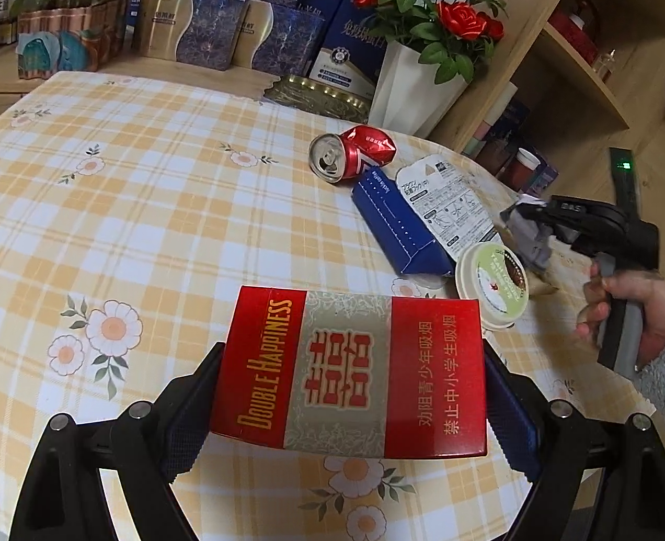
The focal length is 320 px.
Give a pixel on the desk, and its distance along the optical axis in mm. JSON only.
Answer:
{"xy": [141, 199], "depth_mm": 236}

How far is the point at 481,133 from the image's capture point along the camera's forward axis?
576 millimetres

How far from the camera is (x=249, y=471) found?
0.149 metres

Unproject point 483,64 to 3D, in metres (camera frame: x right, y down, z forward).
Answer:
(0.284, -0.391, 0.471)

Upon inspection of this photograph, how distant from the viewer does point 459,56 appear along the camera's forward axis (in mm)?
381

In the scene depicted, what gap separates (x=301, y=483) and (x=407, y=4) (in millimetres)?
556

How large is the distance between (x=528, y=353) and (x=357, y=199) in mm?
255

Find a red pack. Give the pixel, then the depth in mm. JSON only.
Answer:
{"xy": [351, 372], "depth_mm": 98}

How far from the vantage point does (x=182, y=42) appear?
1.586ft

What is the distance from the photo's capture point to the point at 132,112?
30.4 cm

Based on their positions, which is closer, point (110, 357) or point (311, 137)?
point (110, 357)

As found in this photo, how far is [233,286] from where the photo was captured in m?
0.224

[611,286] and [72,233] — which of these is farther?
[611,286]

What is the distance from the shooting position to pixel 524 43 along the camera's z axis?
0.379m

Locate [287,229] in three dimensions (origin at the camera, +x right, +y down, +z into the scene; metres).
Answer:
(-0.040, -0.035, 0.281)

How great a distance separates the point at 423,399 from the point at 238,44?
733mm

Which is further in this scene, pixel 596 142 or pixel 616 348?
pixel 596 142

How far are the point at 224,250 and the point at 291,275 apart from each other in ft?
0.187

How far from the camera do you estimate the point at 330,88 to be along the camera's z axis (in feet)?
2.119
